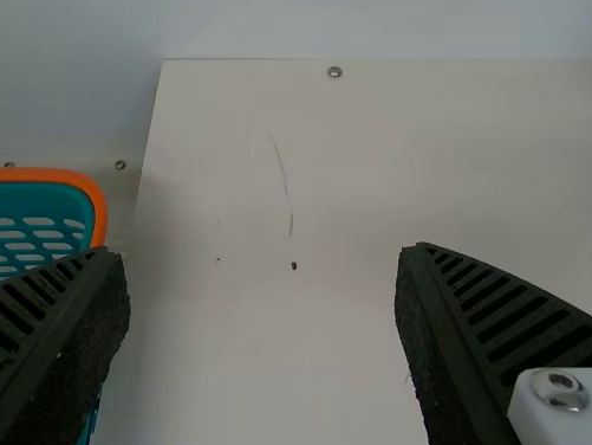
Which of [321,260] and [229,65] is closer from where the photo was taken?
[321,260]

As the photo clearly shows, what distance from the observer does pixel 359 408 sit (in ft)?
0.99

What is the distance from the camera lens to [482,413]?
0.07 metres

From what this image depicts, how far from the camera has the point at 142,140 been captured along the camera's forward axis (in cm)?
55.0

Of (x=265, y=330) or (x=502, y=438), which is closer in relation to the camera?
(x=502, y=438)

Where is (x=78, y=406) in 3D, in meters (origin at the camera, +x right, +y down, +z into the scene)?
(-0.043, 0.036, 0.090)

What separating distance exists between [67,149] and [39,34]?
16.7cm

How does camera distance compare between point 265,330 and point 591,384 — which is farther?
point 265,330

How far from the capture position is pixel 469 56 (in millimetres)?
454

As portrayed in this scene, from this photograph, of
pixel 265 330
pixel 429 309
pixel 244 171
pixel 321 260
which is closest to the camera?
pixel 429 309

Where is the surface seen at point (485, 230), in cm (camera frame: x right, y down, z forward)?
(15.0, 0.6, 36.6)

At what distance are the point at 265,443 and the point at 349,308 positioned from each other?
0.10 m

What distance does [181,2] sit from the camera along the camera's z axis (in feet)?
1.32

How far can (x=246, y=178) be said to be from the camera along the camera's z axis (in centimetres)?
38.7

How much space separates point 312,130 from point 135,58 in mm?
195

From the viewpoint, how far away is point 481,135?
41.2 cm

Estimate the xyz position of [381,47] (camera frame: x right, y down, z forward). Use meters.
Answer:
(0.083, -0.170, 0.446)

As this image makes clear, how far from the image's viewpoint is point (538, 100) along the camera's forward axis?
43.4 cm

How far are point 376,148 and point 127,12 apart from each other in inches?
10.01

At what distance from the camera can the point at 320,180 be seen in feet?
1.27

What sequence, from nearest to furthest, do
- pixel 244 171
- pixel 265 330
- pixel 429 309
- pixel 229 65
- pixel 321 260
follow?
pixel 429 309 → pixel 265 330 → pixel 321 260 → pixel 244 171 → pixel 229 65

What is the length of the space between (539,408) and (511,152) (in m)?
0.39

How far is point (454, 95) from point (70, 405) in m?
0.43
